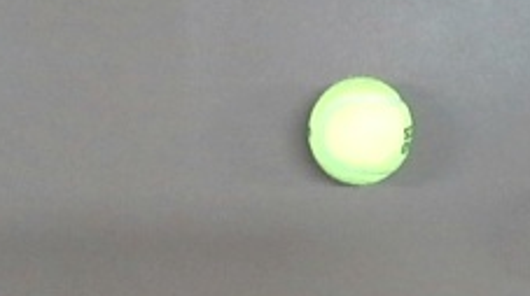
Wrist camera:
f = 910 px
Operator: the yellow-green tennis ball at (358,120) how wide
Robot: 6.5 cm.
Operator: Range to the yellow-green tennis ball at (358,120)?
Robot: 56.4 cm.
